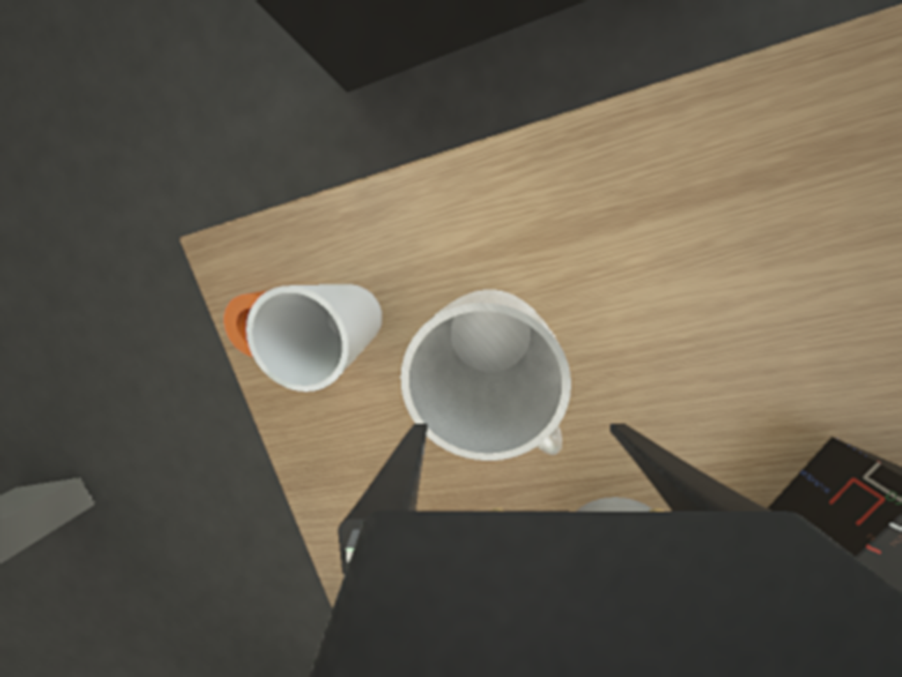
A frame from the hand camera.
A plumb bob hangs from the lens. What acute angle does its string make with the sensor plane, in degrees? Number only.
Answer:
73
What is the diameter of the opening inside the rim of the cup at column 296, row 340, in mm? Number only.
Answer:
60
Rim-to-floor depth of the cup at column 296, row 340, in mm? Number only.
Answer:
79
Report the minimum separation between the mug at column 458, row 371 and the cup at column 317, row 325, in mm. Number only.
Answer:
43
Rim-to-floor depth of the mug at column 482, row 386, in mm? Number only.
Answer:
103
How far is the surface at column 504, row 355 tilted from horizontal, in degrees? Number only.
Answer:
0
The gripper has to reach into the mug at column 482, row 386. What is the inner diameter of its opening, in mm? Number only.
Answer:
76
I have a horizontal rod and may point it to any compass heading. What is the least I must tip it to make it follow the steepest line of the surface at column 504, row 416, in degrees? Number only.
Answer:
88
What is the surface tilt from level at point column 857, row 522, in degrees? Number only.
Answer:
90
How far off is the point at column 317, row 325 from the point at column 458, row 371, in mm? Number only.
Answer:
122
